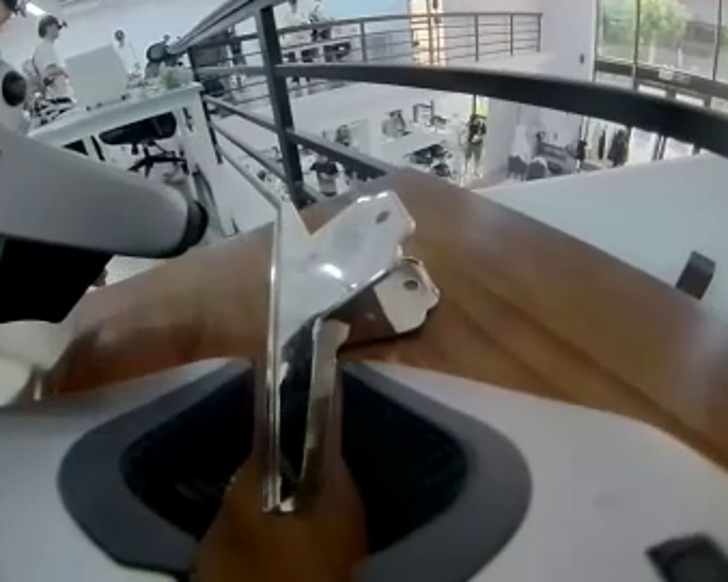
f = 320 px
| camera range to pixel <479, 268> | 18.2 cm |
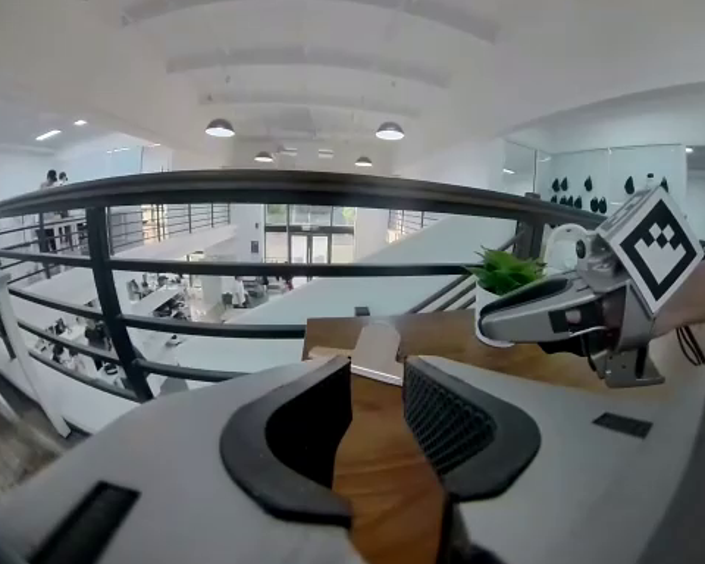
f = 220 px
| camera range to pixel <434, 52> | 225.9 cm |
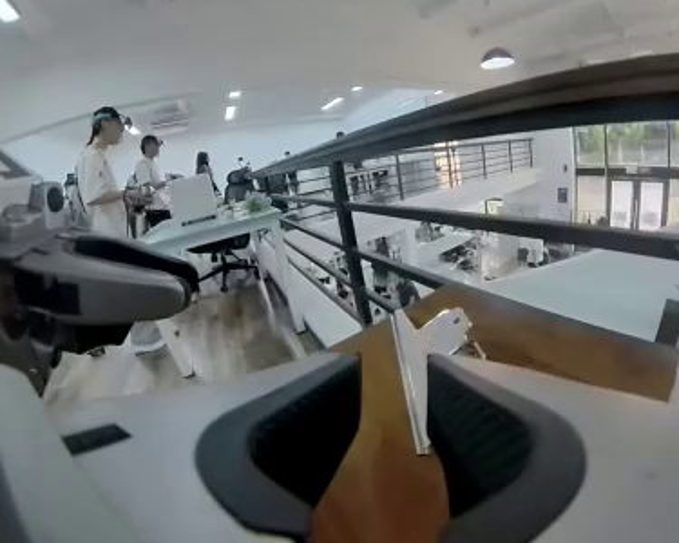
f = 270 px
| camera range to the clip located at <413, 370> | 24.4 cm |
